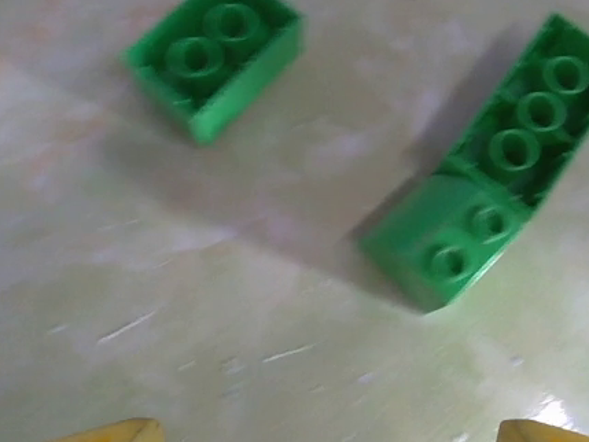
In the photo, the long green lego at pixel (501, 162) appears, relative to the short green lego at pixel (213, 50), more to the right.
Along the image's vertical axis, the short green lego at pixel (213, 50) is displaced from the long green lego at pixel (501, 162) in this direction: up.
